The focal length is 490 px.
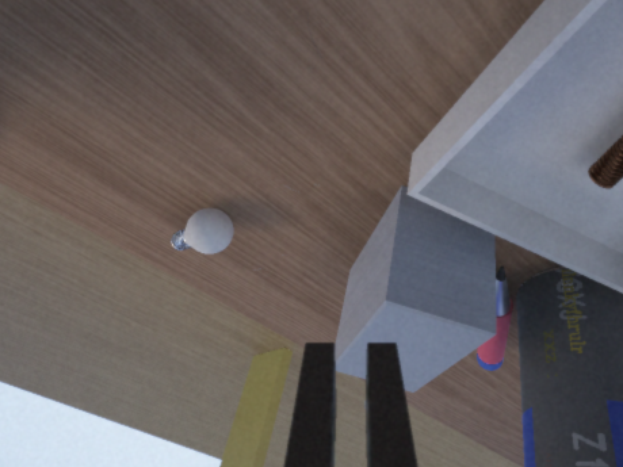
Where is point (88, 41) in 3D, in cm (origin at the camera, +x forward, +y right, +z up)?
(20.5, -9.1, 7.9)

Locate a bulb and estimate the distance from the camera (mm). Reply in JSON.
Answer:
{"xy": [205, 232], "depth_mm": 266}

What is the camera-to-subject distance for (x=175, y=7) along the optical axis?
0.18 m

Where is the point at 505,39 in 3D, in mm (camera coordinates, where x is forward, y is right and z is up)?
(161, 68, 67)

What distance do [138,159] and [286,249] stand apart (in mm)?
98

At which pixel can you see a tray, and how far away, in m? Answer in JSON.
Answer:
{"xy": [607, 92], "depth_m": 0.164}

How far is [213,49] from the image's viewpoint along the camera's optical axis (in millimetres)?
193

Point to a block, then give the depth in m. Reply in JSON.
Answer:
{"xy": [419, 291], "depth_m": 0.200}

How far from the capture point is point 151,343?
2600 millimetres

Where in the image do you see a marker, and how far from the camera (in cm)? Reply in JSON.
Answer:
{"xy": [497, 344], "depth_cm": 30.4}

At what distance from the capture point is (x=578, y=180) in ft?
0.66

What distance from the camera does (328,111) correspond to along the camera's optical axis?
205mm

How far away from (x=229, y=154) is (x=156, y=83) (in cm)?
4.7

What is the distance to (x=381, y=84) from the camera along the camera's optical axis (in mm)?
188

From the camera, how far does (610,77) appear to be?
0.522 feet

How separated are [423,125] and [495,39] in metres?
0.05

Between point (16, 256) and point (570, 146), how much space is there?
7.515ft

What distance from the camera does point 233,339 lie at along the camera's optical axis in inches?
91.56

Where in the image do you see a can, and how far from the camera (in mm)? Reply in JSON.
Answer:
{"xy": [596, 413], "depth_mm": 202}
